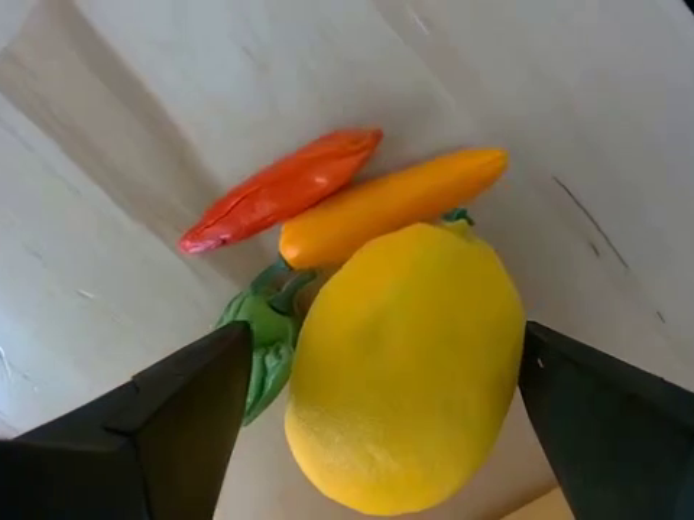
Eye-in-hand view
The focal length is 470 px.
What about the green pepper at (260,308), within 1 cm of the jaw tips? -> No.
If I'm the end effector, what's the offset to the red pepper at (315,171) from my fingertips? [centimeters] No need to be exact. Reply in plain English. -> For the jaws to reach the red pepper at (315,171), they need to travel 2 cm to the left, 4 cm up and 1 cm forward.
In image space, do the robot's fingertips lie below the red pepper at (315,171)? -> Yes.
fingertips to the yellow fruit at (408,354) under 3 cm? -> Yes.
